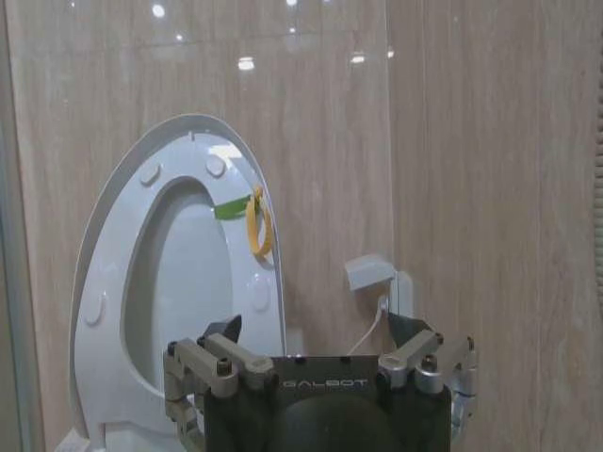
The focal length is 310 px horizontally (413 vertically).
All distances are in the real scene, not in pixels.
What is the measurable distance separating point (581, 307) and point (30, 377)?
47.57 inches

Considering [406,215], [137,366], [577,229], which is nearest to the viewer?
[577,229]

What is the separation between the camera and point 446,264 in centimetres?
57.5

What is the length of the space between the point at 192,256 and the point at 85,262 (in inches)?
8.06

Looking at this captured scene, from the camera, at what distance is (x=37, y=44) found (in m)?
0.854

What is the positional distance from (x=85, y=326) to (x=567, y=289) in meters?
0.708

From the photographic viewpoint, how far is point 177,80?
85.9cm

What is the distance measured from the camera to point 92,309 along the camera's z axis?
1.765 ft

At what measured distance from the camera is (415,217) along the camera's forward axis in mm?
720

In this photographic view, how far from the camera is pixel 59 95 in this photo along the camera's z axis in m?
0.855

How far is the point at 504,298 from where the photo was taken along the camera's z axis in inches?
16.00

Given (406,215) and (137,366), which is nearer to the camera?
(137,366)

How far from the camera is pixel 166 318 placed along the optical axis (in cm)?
59.5

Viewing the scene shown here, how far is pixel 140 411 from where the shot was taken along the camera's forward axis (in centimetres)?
53.0

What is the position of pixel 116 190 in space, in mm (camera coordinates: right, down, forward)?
(-391, -65, 614)

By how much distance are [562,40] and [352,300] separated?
635 millimetres

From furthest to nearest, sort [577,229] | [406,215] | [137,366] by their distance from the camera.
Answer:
[406,215], [137,366], [577,229]

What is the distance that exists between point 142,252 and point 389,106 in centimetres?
69.3

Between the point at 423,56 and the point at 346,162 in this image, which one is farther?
the point at 346,162

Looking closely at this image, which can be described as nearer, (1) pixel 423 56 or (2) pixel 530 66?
(2) pixel 530 66

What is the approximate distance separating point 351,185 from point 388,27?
35.5 cm

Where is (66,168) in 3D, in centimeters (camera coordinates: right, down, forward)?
(-69.2, -14.0, 85.5)

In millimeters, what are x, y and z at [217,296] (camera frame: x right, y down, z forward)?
(-176, 93, 594)
